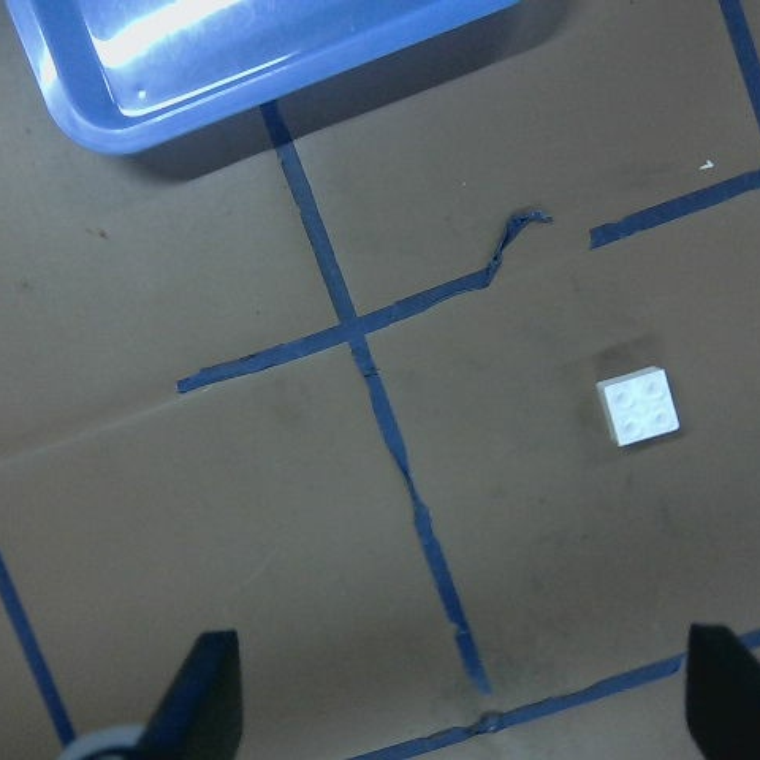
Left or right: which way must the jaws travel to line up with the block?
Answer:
Right, I think.
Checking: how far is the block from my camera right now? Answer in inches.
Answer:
About 14.7 in from the camera.
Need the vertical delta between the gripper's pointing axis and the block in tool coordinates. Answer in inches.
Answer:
You need 0.9 in up.
